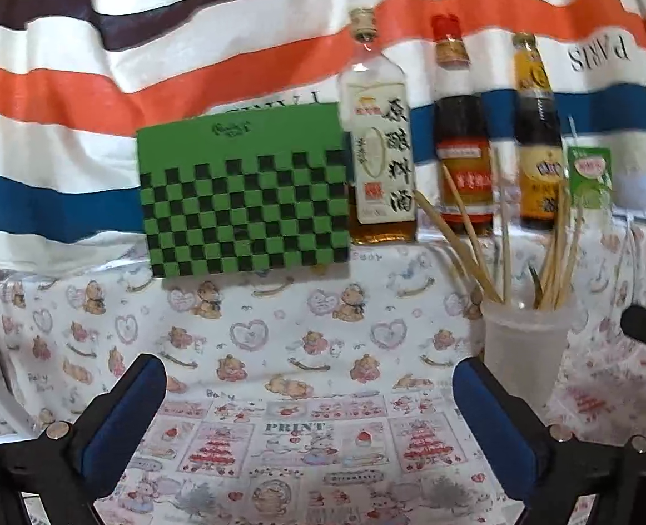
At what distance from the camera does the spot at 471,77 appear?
12.5 inches

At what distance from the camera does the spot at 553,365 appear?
9.9 inches

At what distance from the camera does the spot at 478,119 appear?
12.5 inches

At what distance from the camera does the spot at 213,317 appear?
12.1 inches

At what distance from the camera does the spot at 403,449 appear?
9.6 inches

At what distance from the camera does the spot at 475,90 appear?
12.6 inches

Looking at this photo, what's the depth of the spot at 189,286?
11.8 inches

